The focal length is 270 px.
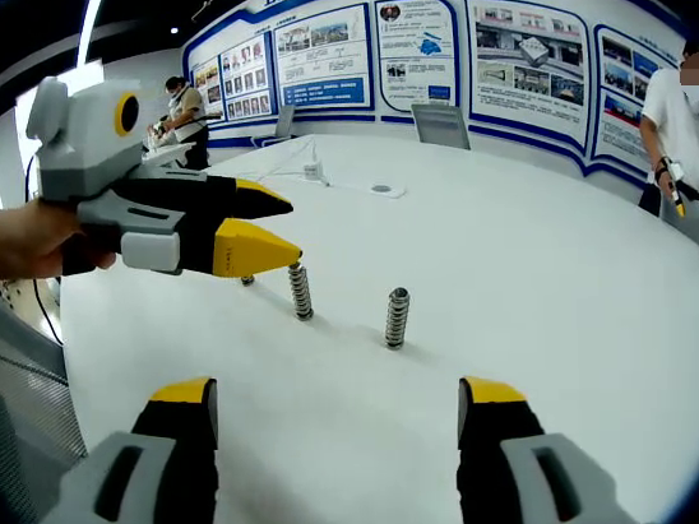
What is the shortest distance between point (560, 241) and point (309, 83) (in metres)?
2.72

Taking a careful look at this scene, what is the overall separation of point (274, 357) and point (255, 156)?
2.867 ft

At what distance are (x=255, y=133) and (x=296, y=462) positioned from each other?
11.896 ft

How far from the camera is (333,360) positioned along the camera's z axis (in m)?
0.21

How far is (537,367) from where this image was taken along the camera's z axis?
17.8 centimetres

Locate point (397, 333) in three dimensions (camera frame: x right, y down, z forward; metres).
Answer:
(0.038, 0.056, 0.205)

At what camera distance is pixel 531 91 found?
1297 mm

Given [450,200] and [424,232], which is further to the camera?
[450,200]

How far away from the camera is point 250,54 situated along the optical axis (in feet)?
7.75

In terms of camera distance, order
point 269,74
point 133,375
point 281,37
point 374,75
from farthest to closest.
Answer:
point 269,74
point 281,37
point 374,75
point 133,375

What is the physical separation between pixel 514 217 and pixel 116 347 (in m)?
0.61

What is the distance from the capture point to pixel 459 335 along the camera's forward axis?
0.22 metres

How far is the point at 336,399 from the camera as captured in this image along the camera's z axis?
17.7 cm

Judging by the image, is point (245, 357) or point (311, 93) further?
point (311, 93)

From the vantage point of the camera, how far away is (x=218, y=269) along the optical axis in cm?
12.3

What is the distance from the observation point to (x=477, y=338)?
0.702 feet

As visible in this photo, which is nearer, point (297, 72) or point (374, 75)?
point (374, 75)

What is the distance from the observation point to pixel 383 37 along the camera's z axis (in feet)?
5.38

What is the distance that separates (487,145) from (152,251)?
2203 mm

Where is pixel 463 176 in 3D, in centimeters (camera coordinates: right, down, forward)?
(28.4, -20.9, 60.0)

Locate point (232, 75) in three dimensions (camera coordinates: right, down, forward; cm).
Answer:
(-152.6, -247.1, 268.7)

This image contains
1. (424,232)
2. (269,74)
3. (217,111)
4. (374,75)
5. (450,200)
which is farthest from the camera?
(217,111)

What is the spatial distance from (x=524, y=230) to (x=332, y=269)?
322mm
